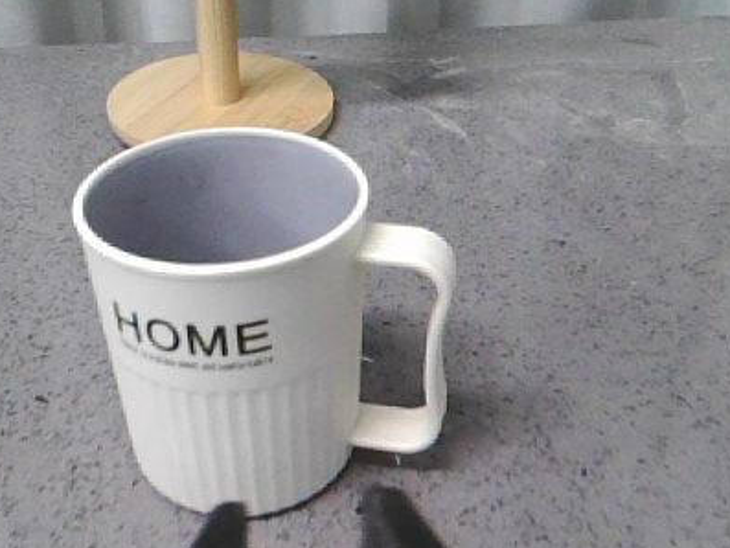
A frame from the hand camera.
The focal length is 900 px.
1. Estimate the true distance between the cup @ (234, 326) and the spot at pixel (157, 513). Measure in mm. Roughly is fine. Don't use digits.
Eighty-five millimetres.
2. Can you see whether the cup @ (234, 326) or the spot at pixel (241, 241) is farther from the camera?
The spot at pixel (241, 241).
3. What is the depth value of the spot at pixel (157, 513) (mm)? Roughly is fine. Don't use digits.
Two hundred seventy-one millimetres.
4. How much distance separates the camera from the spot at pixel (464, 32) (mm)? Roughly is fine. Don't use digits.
Six hundred seventeen millimetres.
